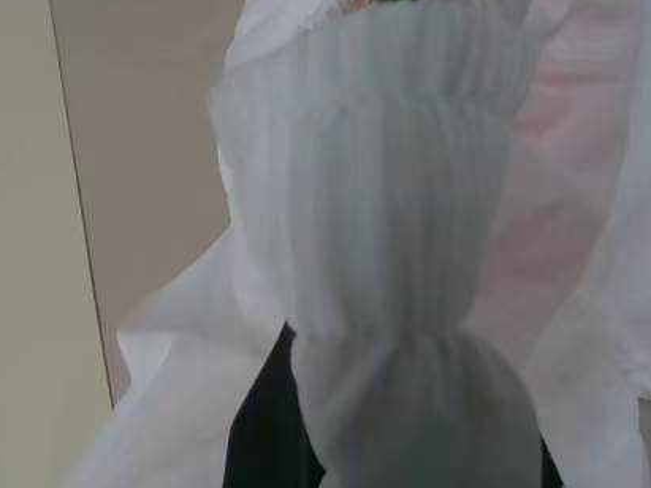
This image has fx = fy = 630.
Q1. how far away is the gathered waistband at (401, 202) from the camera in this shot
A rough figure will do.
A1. About 3 in from the camera.

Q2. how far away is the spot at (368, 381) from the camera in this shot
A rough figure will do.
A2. About 3 in from the camera.

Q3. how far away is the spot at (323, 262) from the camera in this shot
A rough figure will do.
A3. About 3 in from the camera.

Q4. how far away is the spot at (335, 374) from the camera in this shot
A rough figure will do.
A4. About 3 in from the camera.

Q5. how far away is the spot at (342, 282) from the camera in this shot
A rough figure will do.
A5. About 3 in from the camera.

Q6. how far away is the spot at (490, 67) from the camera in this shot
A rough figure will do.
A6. About 3 in from the camera.

